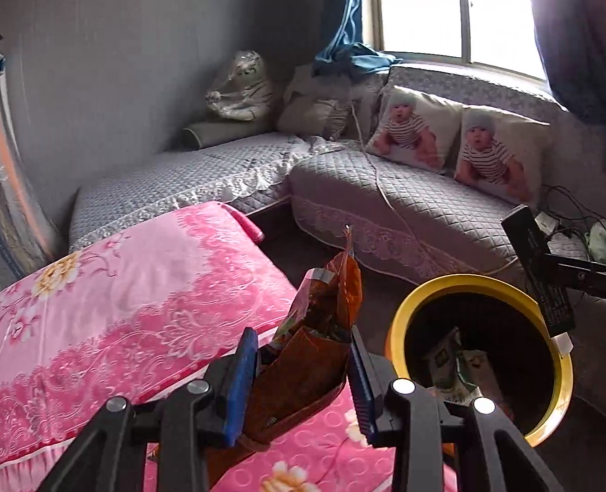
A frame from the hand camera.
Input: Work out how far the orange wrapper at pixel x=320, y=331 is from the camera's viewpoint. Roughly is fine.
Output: Close to 10 cm.
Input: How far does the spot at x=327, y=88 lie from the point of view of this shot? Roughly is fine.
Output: It's roughly 155 cm from the lens.
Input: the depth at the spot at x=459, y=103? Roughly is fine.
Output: About 101 cm from the camera.
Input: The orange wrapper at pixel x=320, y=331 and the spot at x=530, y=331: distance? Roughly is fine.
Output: Around 40 cm.
